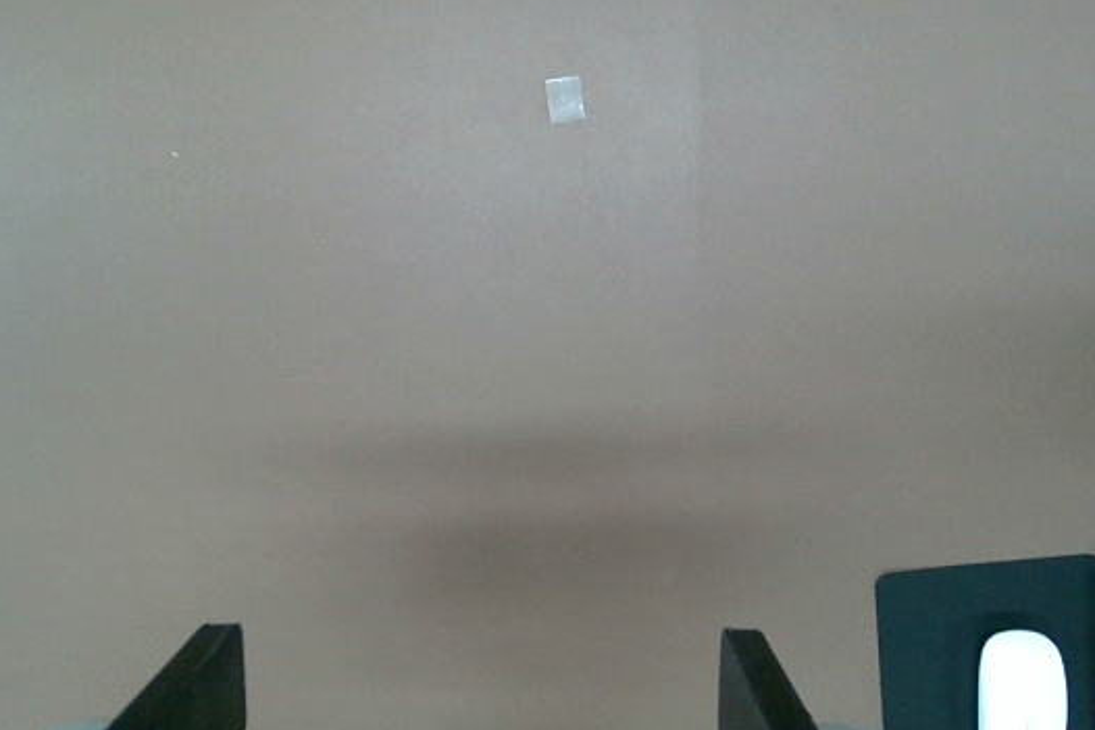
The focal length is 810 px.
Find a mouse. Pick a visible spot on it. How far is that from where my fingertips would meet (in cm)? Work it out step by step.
Where the fingertips would meet: pixel (484, 646), depth ≈ 16.4 cm
Mouse: pixel (1023, 704), depth ≈ 56.7 cm
Forward = object depth − fingertip depth = 56.7 − 16.4 = 40.3 cm
Right of the fingertips ≈ 35.6 cm
Down from the fingertips ≈ 19.5 cm
Distance = √(forward² + right² + down²) = √(40.3² + 35.6² + 19.5²) = 57.2 cm
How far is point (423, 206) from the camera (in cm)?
56.8
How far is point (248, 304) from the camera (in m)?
0.581
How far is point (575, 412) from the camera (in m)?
0.581
